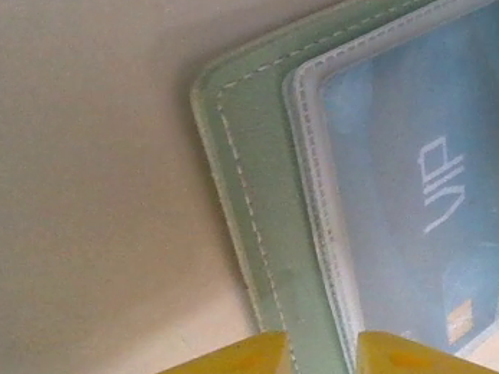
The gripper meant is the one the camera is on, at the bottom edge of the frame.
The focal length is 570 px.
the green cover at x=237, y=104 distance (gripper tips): 2 inches
